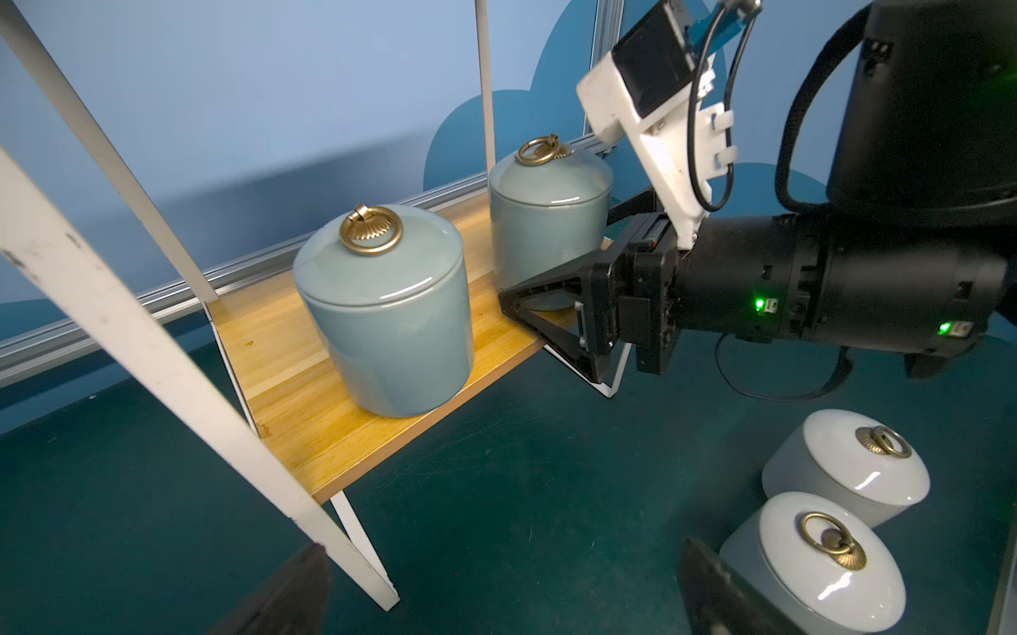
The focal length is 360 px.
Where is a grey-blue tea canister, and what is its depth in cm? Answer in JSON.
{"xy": [379, 270], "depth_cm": 13.8}
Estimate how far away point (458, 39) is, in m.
0.519
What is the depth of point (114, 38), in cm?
32.5
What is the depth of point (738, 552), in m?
0.253
